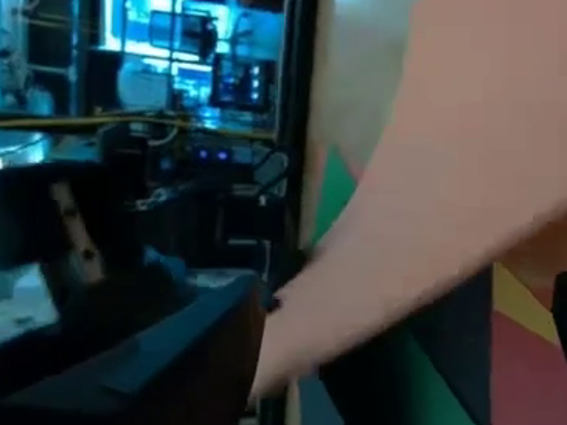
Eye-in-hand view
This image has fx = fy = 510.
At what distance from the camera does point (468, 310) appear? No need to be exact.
Roughly 10 inches
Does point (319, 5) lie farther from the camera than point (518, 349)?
Yep
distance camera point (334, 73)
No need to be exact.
Roughly 20 inches
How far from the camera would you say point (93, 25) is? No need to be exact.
Roughly 160 inches
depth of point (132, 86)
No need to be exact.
Roughly 160 inches
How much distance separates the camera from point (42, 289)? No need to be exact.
Roughly 9 inches
